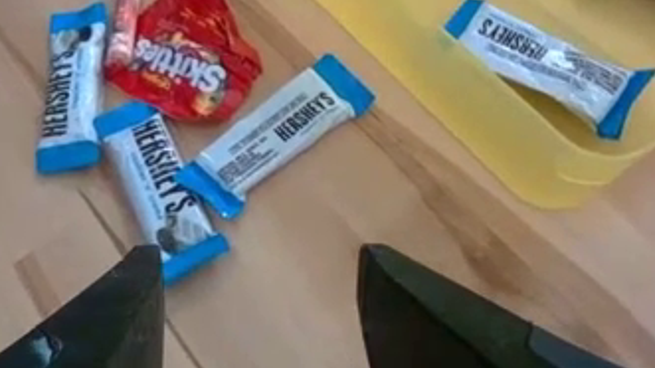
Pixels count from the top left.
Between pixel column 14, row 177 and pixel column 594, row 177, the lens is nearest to pixel column 594, row 177.
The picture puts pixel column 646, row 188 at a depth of 29.0 centimeters.
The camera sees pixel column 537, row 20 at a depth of 32.6 centimeters.
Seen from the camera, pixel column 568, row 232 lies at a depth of 28.2 centimeters.
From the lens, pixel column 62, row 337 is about 6.8 centimeters away.
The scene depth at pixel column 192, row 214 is 27.6 centimeters.
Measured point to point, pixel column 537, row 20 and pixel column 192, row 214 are 18.8 centimeters apart.
